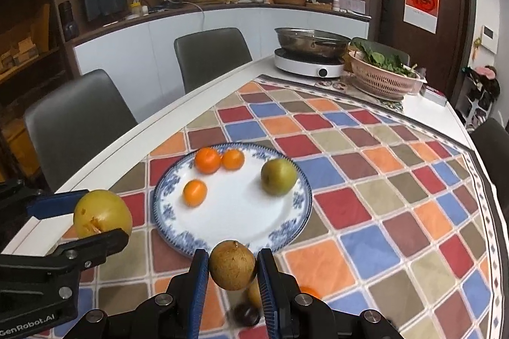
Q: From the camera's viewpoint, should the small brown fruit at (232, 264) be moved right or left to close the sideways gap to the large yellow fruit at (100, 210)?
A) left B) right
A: A
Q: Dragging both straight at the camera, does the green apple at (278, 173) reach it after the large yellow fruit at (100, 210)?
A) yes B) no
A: A
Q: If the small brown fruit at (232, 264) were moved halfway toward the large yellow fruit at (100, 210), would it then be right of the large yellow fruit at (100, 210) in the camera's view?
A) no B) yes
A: B
